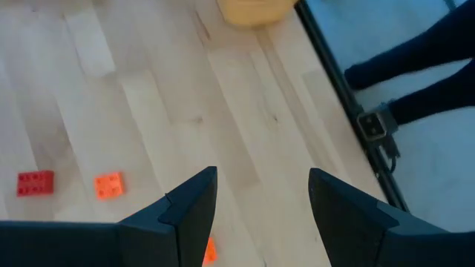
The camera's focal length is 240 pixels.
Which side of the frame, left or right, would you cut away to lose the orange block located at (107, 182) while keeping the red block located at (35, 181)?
right
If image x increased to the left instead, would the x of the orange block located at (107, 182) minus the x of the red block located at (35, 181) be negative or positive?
negative
